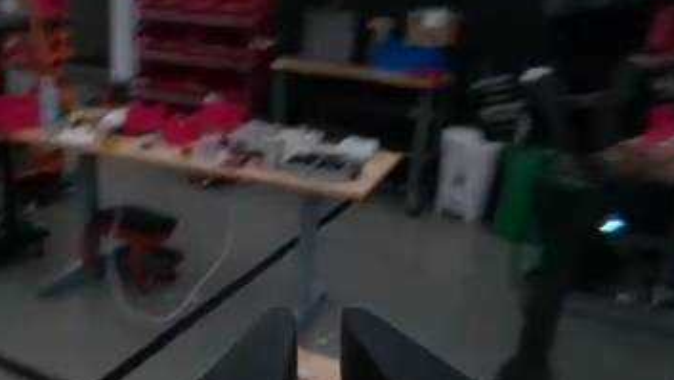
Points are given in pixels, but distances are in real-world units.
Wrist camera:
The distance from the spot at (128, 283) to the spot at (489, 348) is 191.0 centimetres.
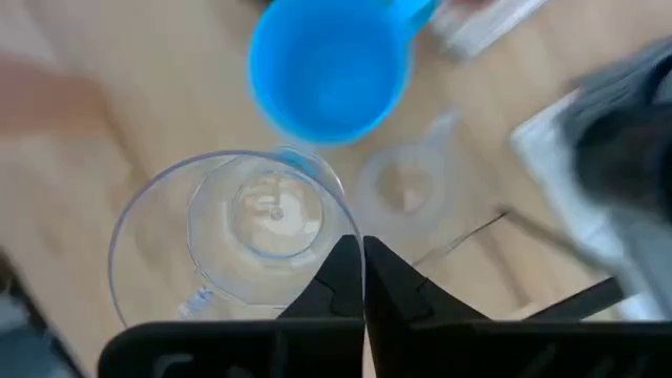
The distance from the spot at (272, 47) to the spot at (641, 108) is 26.9 centimetres.
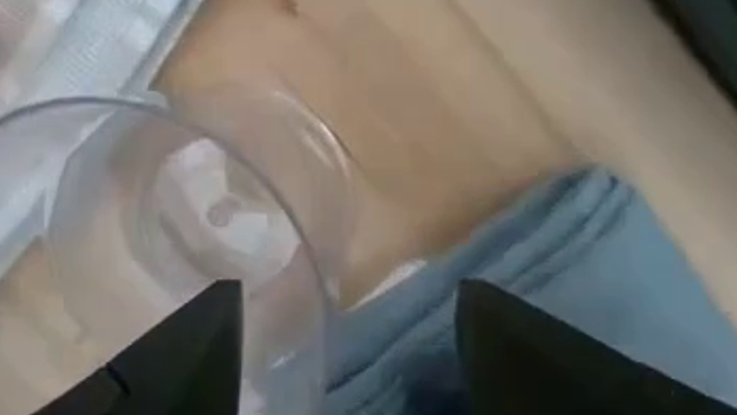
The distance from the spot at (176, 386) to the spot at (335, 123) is 11.7 centimetres.
